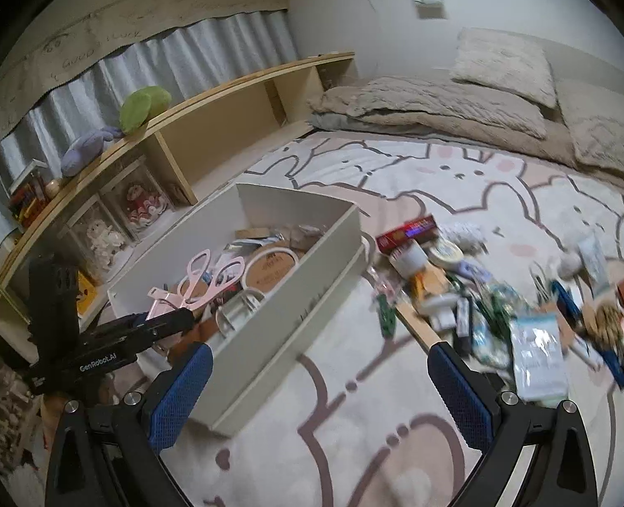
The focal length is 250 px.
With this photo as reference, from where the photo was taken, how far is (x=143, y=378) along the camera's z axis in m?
0.305

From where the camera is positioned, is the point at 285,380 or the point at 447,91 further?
the point at 447,91

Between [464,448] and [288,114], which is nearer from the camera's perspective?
[464,448]

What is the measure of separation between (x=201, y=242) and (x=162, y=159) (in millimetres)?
350

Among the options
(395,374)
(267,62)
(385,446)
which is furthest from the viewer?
(267,62)

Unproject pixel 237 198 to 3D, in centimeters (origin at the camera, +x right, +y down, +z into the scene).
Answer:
(-14.2, -10.7, 46.9)

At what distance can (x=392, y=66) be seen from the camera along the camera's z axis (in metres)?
0.936

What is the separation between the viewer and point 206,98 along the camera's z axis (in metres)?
0.586

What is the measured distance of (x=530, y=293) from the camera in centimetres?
24.1

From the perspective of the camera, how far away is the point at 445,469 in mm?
146

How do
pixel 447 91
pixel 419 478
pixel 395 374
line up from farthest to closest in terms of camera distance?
1. pixel 447 91
2. pixel 395 374
3. pixel 419 478

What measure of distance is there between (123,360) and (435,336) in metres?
0.296

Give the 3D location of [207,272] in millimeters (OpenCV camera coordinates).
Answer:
(-172, 28, 393)

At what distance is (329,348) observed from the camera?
29.5cm

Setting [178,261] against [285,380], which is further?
[178,261]

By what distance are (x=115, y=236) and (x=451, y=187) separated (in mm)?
860

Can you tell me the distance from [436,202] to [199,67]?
103.2cm

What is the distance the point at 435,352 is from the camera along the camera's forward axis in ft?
0.304

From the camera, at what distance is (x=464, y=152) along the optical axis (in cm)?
55.0

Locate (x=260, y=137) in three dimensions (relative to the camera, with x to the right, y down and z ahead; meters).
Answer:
(-0.235, -0.531, 1.059)

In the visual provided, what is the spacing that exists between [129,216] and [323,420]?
737mm

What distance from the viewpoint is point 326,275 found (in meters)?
0.296

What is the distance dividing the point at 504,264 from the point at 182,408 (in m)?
0.395
